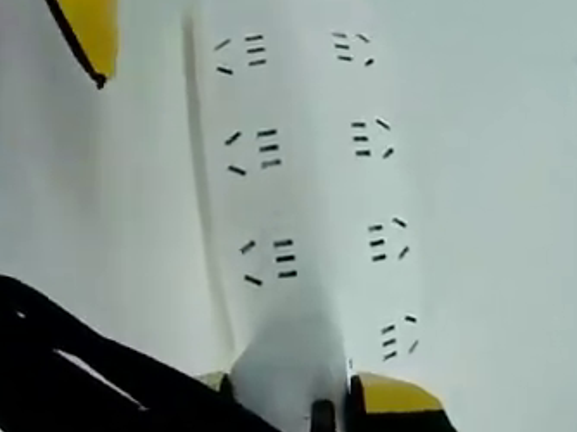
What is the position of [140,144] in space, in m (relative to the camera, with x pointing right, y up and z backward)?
(-0.072, 0.035, -0.166)

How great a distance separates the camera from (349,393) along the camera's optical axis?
0.10 metres

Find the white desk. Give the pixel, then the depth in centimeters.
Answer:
(539, 325), 19.9 centimeters

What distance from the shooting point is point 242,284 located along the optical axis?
5.75 inches

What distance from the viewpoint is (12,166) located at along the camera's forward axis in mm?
154

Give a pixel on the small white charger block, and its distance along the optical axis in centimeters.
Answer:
[289,386], 9.9 centimeters

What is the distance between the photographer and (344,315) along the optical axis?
0.14 meters

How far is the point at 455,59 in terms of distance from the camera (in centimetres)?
19.4

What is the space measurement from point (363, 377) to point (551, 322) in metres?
0.19

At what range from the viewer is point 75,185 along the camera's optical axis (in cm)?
16.0

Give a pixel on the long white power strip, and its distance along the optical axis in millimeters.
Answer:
(306, 196), 144 millimeters

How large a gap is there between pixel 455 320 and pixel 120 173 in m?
0.20

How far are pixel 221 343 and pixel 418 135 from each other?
150 mm

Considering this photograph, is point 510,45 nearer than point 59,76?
No

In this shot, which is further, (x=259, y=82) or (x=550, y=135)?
(x=550, y=135)

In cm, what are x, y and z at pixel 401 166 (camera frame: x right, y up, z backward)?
(5.2, 2.3, -16.1)

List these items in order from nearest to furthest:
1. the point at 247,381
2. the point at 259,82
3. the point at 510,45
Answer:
1. the point at 247,381
2. the point at 259,82
3. the point at 510,45

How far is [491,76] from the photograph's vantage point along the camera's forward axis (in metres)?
0.20

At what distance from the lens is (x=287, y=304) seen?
5.59 inches

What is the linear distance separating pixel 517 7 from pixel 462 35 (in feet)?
0.26
